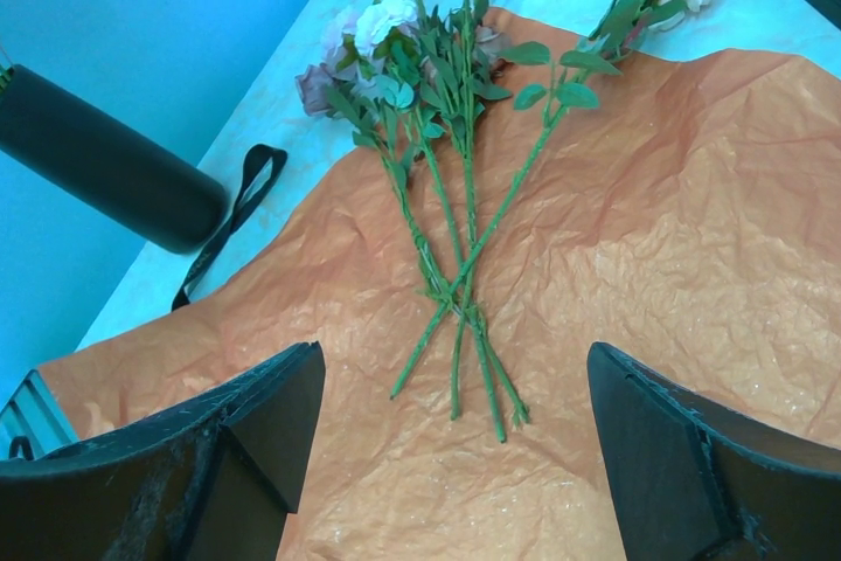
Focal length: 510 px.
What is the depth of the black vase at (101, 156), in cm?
50.4
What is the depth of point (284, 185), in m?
0.55
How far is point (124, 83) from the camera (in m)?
0.63
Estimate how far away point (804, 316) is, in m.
0.25
